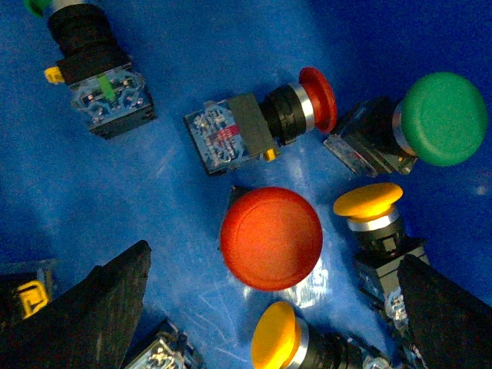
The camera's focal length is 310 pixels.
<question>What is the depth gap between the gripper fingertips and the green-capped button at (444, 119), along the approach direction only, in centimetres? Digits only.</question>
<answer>4.1</answer>
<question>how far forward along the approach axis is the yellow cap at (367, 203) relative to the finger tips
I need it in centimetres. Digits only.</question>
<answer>5.9</answer>
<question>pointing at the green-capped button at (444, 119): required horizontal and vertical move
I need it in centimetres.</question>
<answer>right 7.0; up 3.3</answer>
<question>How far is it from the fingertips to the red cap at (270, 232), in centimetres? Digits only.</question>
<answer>1.1</answer>
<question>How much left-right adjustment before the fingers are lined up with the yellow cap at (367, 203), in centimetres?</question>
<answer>right 5.6</answer>
